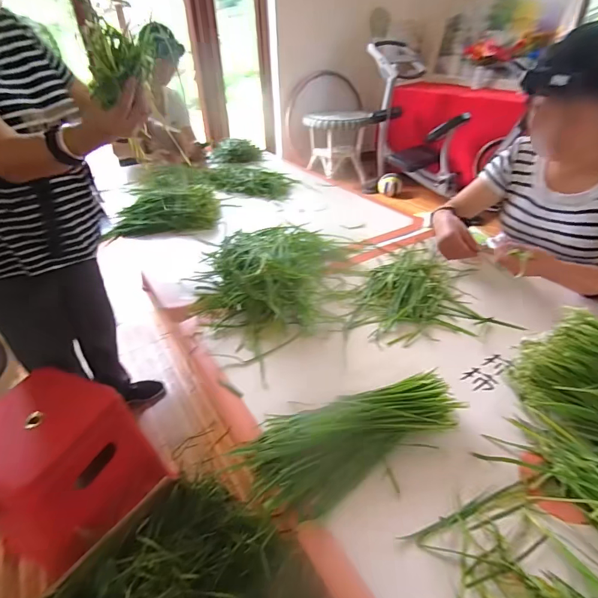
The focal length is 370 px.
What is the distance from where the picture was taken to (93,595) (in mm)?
744

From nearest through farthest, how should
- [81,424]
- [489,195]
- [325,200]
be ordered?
[81,424]
[489,195]
[325,200]

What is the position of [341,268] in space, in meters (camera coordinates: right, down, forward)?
(0.103, -0.075, 0.909)

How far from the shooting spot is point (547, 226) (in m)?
0.965

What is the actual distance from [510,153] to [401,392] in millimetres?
798

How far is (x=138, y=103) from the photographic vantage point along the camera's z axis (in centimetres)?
60.9

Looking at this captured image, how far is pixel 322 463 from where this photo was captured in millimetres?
474

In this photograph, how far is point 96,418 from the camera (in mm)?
918

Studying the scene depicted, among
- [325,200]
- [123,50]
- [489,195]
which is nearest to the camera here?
[123,50]

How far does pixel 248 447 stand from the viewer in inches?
20.18

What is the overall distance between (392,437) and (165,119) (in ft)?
5.985

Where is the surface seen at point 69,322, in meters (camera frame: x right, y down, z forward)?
(-0.720, 0.073, 1.169)

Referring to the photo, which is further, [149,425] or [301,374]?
[149,425]

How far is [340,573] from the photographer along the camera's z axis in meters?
0.404

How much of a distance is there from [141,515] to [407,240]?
95.2cm

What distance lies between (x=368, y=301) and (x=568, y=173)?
1.961 feet

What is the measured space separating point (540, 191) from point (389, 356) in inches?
26.01

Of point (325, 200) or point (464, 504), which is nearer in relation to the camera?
point (464, 504)

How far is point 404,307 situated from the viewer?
74.2 centimetres

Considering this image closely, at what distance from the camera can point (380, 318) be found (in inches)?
28.83

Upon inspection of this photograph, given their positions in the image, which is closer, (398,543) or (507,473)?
(398,543)

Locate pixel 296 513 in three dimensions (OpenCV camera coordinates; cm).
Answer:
(-0.3, 25.6, 44.4)

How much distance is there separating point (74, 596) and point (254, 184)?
3.913 ft
